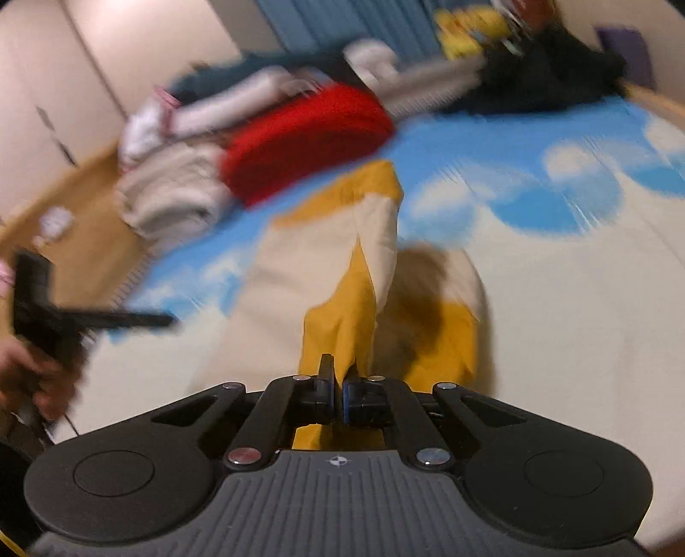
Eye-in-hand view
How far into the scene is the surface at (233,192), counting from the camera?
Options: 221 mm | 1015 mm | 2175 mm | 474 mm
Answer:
1015 mm
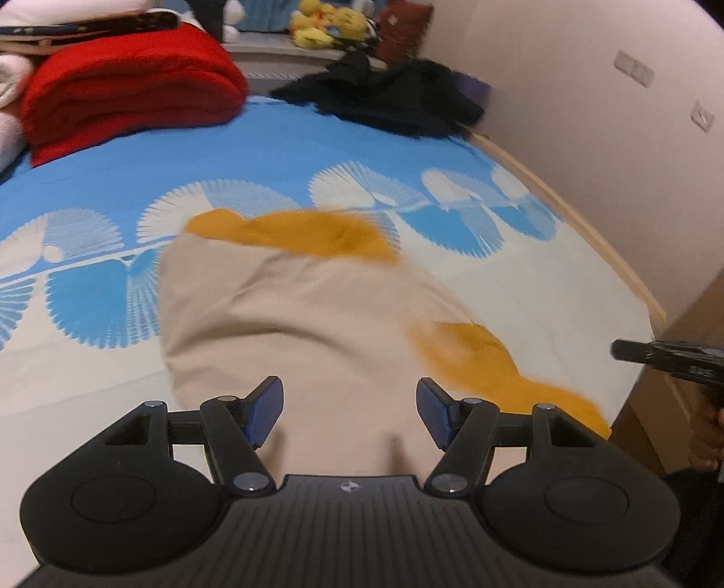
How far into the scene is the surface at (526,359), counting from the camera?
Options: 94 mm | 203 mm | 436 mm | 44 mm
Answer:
436 mm
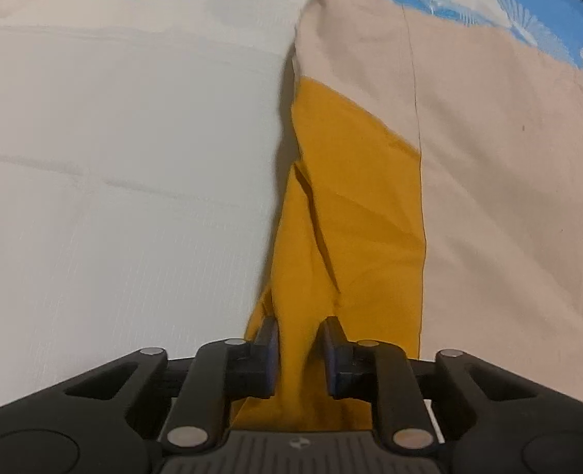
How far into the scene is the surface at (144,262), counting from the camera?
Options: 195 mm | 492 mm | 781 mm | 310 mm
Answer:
195 mm
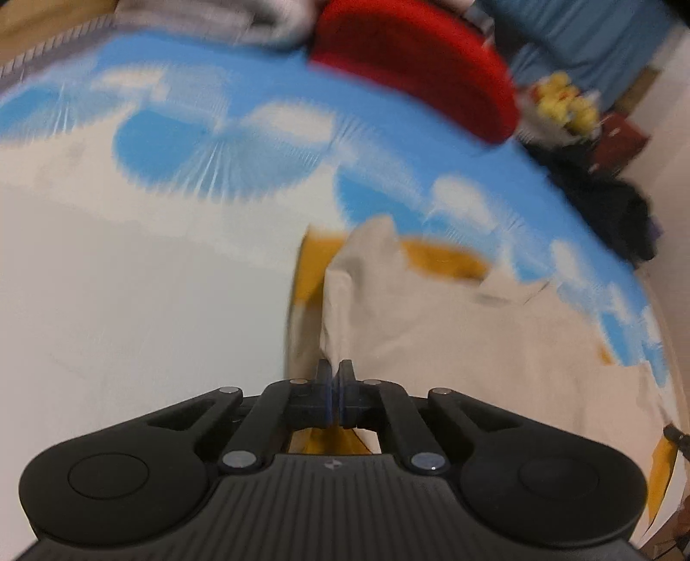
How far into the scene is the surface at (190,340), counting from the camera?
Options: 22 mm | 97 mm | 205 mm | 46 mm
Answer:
205 mm
